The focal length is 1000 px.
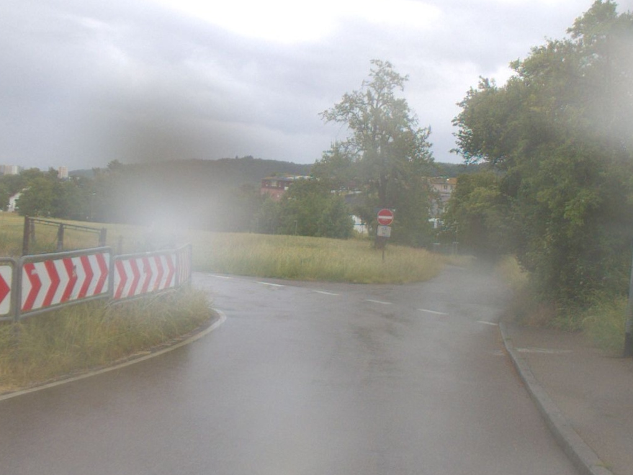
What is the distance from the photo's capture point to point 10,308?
10666 millimetres

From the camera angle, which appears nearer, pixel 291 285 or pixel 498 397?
pixel 498 397

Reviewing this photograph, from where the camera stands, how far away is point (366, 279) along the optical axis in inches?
1387

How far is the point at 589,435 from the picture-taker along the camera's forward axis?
26.0ft

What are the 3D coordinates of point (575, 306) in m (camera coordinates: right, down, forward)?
(5.31, 1.34, 20.68)

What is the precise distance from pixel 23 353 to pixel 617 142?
600 inches

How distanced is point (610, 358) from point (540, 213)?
25.2ft

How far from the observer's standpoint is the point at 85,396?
34.3 feet

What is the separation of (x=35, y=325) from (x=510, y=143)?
16344 mm

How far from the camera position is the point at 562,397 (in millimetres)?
10147

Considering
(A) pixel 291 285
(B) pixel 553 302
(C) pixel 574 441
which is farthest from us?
(A) pixel 291 285

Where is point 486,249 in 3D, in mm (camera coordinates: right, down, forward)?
(11547, 783, 68495)

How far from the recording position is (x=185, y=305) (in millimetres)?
15601

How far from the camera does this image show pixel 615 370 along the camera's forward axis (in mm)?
12879

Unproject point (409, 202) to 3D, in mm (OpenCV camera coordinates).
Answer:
(5432, -1961, 58575)

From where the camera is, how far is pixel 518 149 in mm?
24586

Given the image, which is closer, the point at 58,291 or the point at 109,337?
the point at 58,291

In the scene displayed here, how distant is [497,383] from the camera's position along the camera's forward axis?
11743 mm

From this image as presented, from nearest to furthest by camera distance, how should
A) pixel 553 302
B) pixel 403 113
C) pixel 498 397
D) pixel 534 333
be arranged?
pixel 498 397 < pixel 534 333 < pixel 553 302 < pixel 403 113

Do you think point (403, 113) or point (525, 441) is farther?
point (403, 113)

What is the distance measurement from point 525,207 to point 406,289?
11.4m

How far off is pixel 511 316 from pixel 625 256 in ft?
14.8

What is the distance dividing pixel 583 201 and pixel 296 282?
48.8 feet
